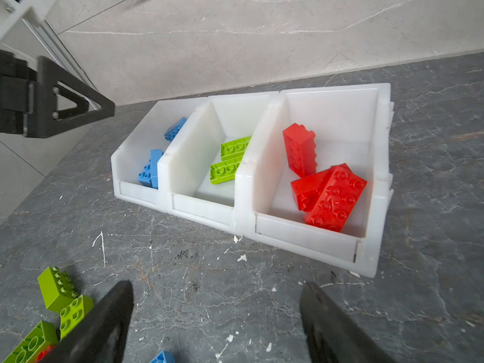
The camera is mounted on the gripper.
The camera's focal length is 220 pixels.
Operator: For the hand to aim right at the lime green brick at (81, 305), up or down according to its camera?
Robot: Down
Operator: how much further forward from the jaw tips to the lime green brick at (81, 305)
Measure in metres.
Robot: 0.114 m
Operator: How much lateral travel brings the tool tip in line with the lime green brick at (81, 305) in metres?
Robot: 0.166 m left
